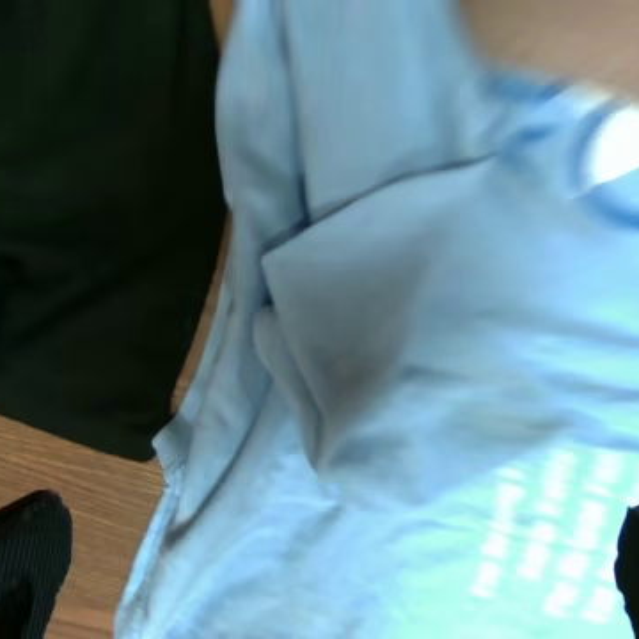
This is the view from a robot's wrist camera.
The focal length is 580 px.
Sideways, where's the cloth at (565, 316) compared to the fingertips? Report lengths in metres. Format: JSON Positive means right. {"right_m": 0.096}
Sideways and up-down adjustment to point the claw at the black garment at (0, 203)? Report lengths in metres. Format: JSON Count right and up as positive. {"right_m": -0.153, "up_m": 0.008}
Ignoring left-right and up-down, how far ahead of the fingers along the gripper's pointing direction is the cloth at (565, 316)? Report lengths in metres. Format: JSON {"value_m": 0.158}
